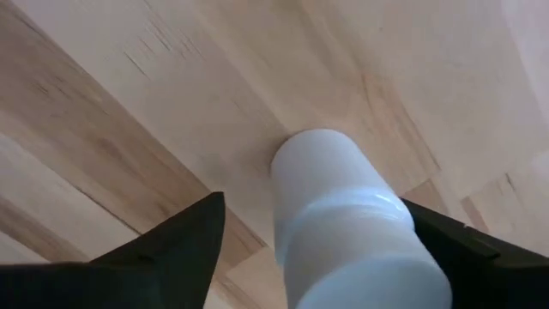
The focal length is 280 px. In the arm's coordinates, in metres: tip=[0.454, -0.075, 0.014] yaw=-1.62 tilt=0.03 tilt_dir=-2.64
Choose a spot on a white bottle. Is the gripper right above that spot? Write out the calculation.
White bottle: at (355, 258)
Where the gripper would land: (301, 182)
Error right in the image: about 0.004 m
Error up in the image: about 0.019 m, after correcting for the viewing angle (in raw pixels, the point is below the landing spot)
Image right, in the arm's axes = (cos(yaw), sin(yaw)) = (cos(-1.62), sin(-1.62)) = (-0.049, -0.999)
Image up, in the arm's axes = (-sin(yaw), cos(yaw)) = (0.999, -0.049)
Move = error right * image right + error up * image up = 0.004 * (-0.049, -0.999) + 0.019 * (0.999, -0.049) = (0.019, -0.005) m
Goal = tip + move = (0.454, -0.075) + (0.019, -0.005) = (0.473, -0.080) m
Length of the move = sqrt(0.019^2 + (-0.005)^2) = 0.01965 m
Lined up (within 0.02 m)? 0.01965 < 0.02, so yes
